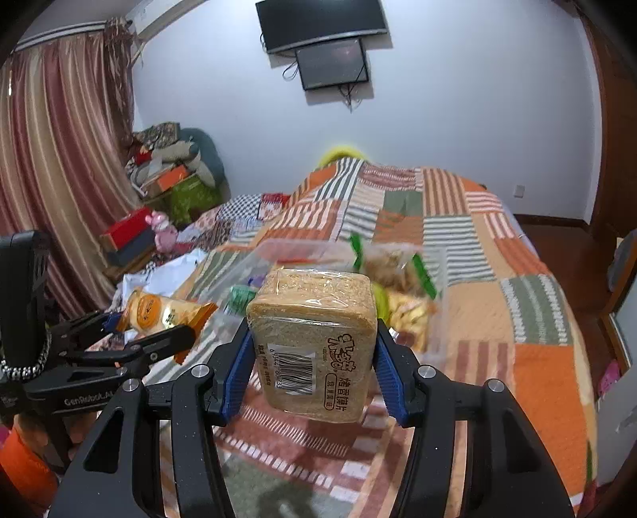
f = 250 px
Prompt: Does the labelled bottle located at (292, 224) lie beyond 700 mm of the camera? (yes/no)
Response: I don't see a labelled bottle.

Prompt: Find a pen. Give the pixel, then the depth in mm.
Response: I'd need a view that shows the pen, and this one doesn't.

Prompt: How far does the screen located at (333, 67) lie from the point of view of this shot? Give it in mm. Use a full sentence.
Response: The range from the camera to the screen located at (333, 67) is 1049 mm.

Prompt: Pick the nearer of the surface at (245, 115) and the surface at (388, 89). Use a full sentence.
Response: Depth-wise, of the surface at (245, 115) and the surface at (388, 89), the nearer is the surface at (388, 89).

